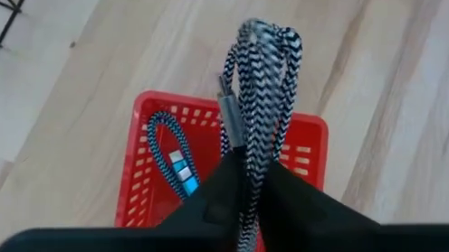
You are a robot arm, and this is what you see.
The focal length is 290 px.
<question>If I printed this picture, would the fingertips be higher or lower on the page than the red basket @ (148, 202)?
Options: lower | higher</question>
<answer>higher</answer>
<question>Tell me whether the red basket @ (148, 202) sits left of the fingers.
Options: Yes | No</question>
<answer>Yes</answer>
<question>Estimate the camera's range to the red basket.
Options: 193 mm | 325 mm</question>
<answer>193 mm</answer>
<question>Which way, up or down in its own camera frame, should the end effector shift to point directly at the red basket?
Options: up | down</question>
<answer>down</answer>
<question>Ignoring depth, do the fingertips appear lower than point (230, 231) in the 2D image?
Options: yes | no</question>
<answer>no</answer>
